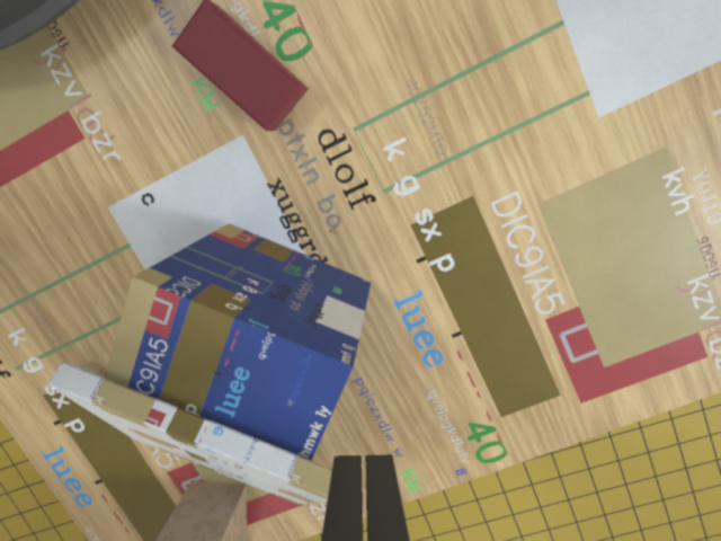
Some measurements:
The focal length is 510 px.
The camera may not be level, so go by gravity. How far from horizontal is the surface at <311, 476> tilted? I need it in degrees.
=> 44
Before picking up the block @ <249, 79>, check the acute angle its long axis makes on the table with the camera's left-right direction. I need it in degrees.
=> 42
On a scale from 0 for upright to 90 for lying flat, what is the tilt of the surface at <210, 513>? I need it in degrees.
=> 0
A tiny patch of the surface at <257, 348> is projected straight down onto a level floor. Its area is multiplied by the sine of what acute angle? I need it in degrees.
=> 90
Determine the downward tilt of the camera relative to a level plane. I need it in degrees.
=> 74
